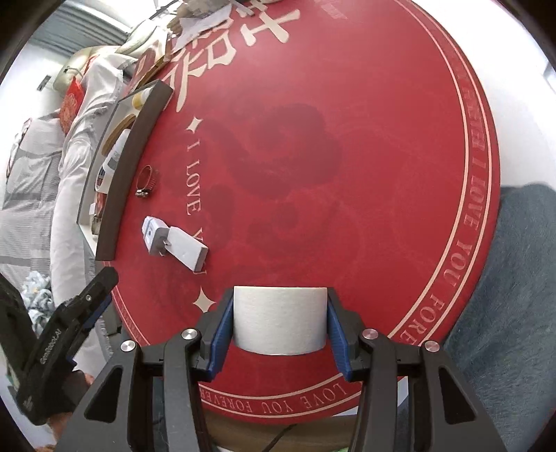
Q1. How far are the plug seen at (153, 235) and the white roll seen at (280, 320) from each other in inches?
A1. 6.4

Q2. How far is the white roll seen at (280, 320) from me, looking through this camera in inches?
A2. 3.3

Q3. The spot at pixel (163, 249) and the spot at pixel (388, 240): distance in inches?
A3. 8.0

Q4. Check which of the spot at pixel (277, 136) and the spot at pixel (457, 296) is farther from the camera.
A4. spot at pixel (277, 136)

